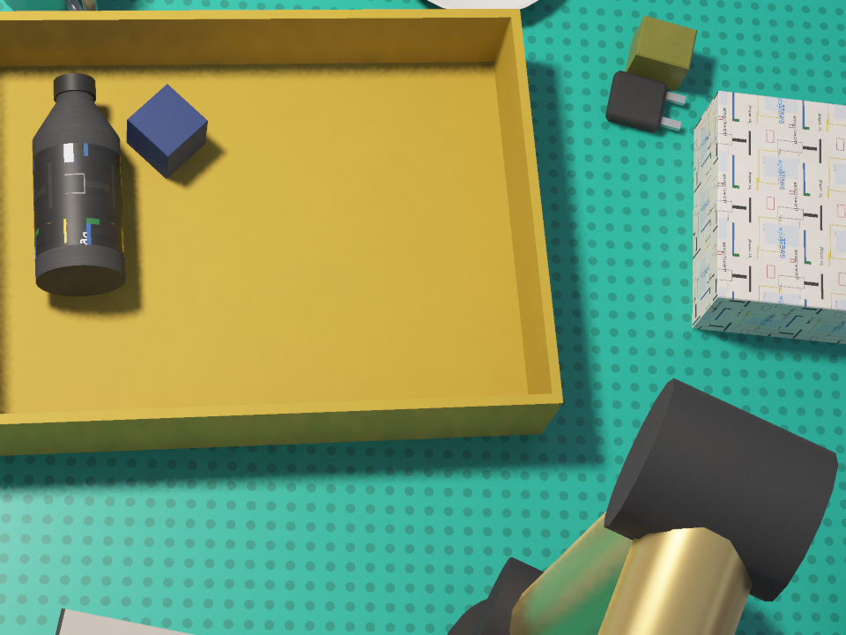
[request] Guess how far point column 139, row 443 is from the lens.
[reply] 1.42m.
[request] Guess how far the bottle at pixel column 77, row 195 is from the lens.
[reply] 1.43m.
[request] Give me the range from the camera to the block at pixel column 662, row 51.
[reply] 1.56m.
[request] Give me the range from the camera to the cube at pixel column 166, row 130.
[reply] 1.47m.
